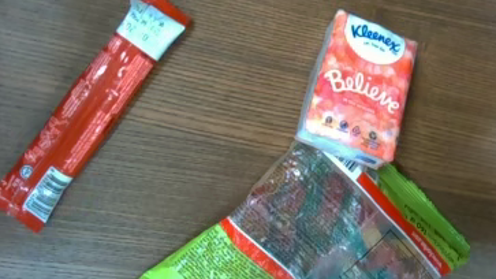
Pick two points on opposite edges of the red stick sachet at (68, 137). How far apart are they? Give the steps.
Actual size ~ 15.1 cm
Endpoints: (13, 215), (167, 0)
Size in the image = sqrt((167 - 13)**2 + (215 - 0)**2) = 264 px
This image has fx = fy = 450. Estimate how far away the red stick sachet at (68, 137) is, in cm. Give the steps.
Depth = focal length * actual size / size in the image = 450 * 15.1 / 264 = 25.7 cm
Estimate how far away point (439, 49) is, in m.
0.279
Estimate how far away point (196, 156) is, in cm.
26.8
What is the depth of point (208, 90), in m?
0.264
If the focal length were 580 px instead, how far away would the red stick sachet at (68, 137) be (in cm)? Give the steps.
Depth = focal length * actual size / size in the image = 580 * 15.1 / 264 = 33.2 cm
